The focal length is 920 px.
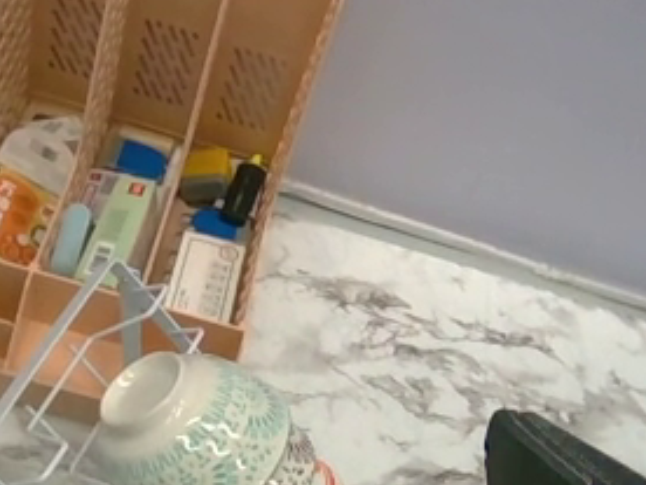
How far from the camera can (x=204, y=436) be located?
0.454m

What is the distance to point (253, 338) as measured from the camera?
2.573 feet

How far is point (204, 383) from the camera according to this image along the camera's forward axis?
468 mm

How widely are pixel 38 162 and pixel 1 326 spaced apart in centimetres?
18.9

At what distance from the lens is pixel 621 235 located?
2.989 ft

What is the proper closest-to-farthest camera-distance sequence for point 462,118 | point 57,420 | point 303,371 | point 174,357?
point 174,357 → point 57,420 → point 303,371 → point 462,118

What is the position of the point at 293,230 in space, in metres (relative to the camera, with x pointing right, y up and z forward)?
(-0.029, 0.010, 0.878)

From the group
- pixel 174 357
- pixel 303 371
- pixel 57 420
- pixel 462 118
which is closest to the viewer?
pixel 174 357

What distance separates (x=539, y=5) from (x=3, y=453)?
21.24 inches

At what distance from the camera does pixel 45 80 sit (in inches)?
33.50

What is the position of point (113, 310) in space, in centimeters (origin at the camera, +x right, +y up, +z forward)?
(-15.1, -4.9, 65.1)

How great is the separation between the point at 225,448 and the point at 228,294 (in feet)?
0.995

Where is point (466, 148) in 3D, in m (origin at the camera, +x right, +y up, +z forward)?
(0.130, 0.084, 0.861)

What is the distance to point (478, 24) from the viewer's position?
773mm

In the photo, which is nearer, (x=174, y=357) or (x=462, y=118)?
(x=174, y=357)

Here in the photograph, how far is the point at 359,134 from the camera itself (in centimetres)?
86.5

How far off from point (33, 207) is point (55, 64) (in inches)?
6.21

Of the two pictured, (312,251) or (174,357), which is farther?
(312,251)

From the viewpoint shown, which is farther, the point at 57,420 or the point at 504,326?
the point at 504,326

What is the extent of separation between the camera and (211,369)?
48.0 centimetres

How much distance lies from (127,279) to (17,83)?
342 millimetres

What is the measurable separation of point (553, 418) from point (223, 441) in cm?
45.4

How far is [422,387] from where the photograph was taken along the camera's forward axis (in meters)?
0.804
